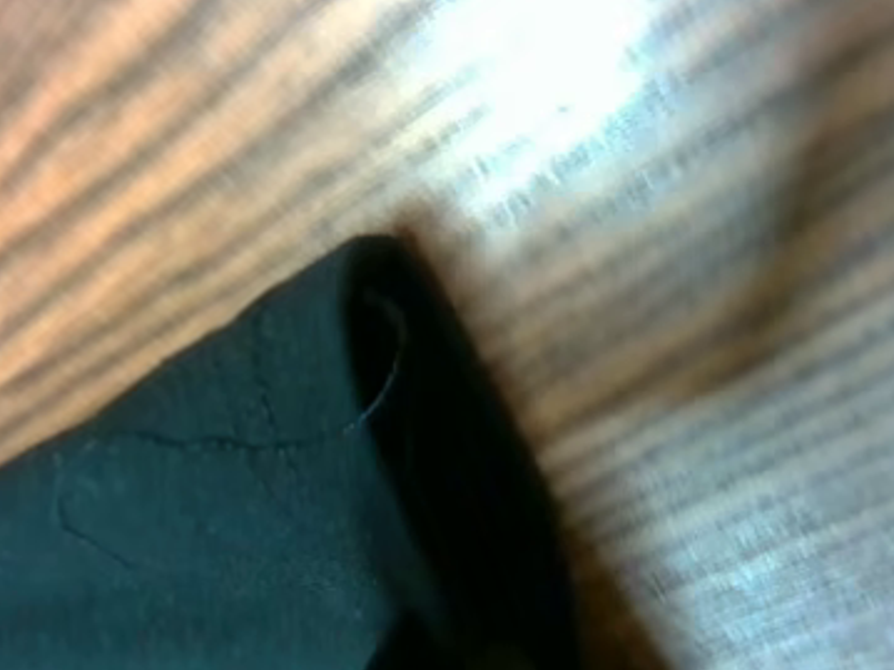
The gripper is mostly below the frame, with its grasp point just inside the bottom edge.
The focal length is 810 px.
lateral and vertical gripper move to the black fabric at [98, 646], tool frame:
Left by 6.8 cm, then down by 4.4 cm
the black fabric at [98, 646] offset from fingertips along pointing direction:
4.5 cm
